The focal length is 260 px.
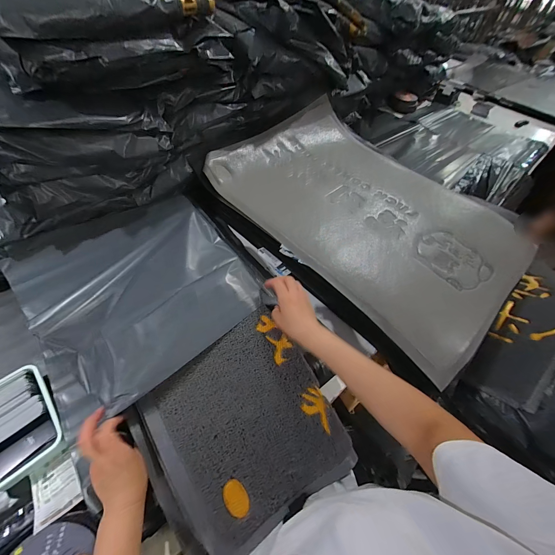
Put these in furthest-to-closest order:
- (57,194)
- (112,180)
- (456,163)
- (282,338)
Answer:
(456,163) → (112,180) → (57,194) → (282,338)

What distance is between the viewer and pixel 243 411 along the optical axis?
16.66 inches

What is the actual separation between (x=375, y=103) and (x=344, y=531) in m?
1.70

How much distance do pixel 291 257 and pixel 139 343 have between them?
0.39 m

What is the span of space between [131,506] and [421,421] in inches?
15.65

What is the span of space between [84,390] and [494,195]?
1.31m

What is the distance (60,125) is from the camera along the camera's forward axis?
0.51 meters

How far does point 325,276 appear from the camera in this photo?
0.60 metres

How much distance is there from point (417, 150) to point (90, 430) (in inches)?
58.33

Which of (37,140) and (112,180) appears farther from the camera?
(112,180)

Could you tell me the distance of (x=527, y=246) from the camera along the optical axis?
725 mm

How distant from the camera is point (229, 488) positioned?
1.283 feet

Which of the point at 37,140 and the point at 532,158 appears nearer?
the point at 37,140

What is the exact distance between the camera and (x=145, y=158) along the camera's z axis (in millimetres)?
640

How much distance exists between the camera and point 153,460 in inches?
15.10

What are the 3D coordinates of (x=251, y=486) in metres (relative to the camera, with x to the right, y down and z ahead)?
(-0.040, 0.328, 0.403)

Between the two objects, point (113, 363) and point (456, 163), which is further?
point (456, 163)

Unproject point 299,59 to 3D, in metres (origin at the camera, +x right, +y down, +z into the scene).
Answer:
(0.067, -0.674, 0.796)

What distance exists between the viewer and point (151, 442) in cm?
38.9

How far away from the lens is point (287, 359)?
0.47m

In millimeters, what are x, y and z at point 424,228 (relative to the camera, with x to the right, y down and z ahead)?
(403, -134, 704)

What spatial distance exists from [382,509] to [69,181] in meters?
0.78

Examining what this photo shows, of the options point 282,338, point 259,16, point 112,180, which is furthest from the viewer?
point 259,16
